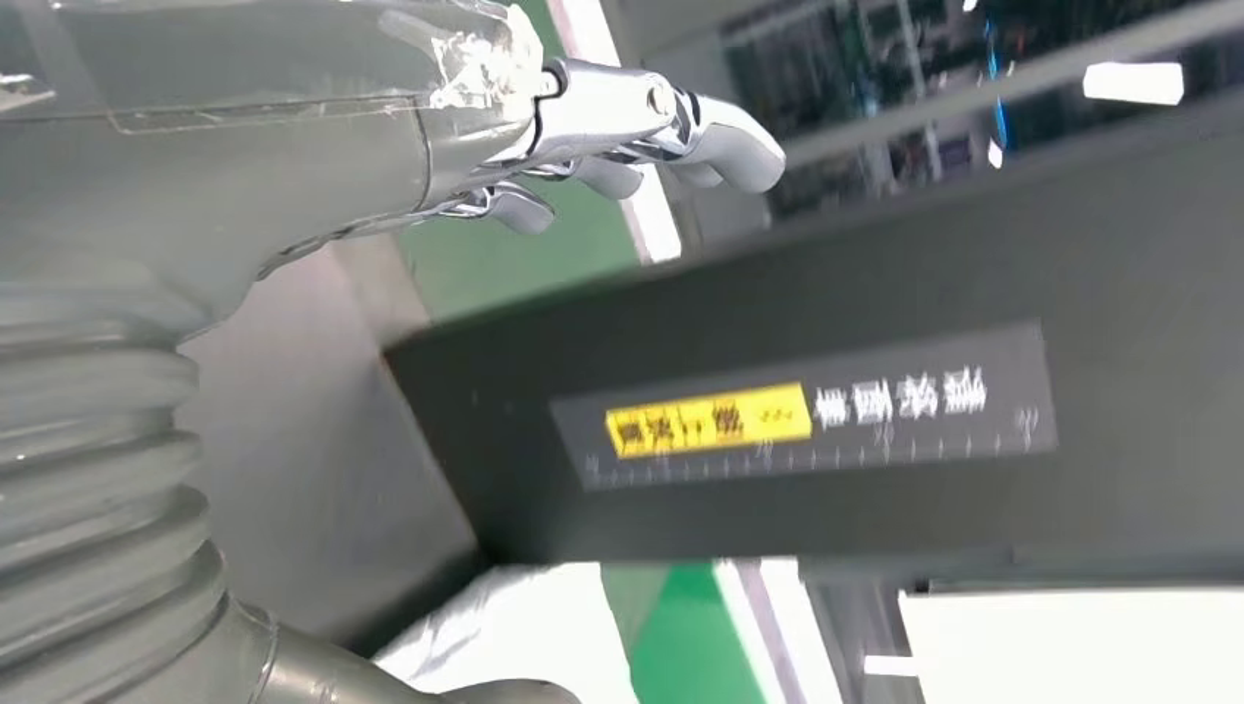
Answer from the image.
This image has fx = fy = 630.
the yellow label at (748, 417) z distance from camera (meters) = 0.271
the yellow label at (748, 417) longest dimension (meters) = 0.093
